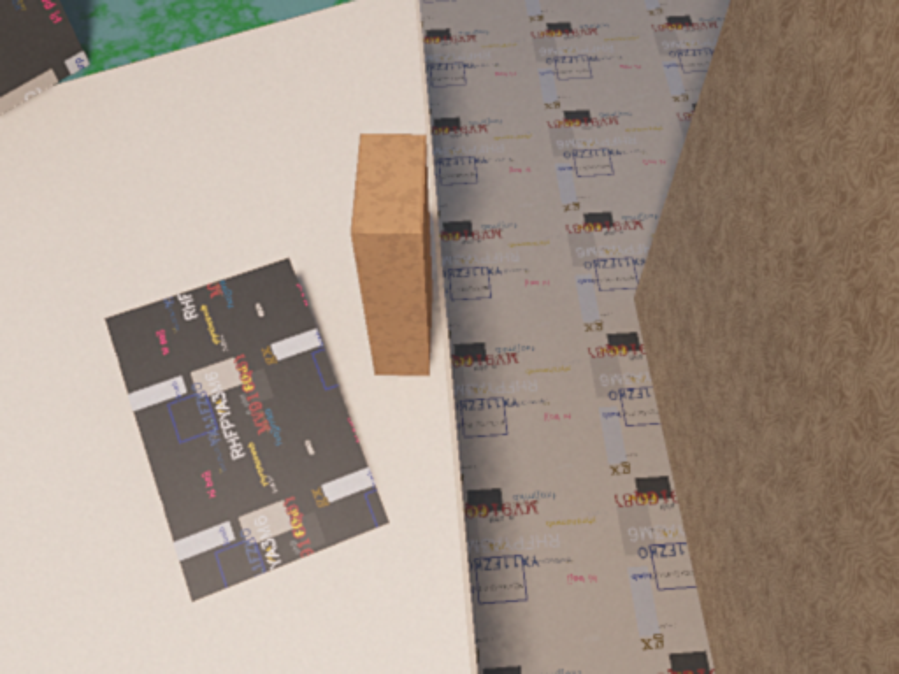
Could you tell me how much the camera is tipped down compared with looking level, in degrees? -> approx. 60°
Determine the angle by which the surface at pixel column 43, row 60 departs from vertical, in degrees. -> approx. 0°
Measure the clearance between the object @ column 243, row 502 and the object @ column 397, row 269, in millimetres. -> approx. 14 mm
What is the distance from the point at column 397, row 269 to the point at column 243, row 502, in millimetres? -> approx. 94 mm
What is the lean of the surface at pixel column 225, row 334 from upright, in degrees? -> approx. 77°
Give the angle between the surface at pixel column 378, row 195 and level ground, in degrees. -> approx. 0°
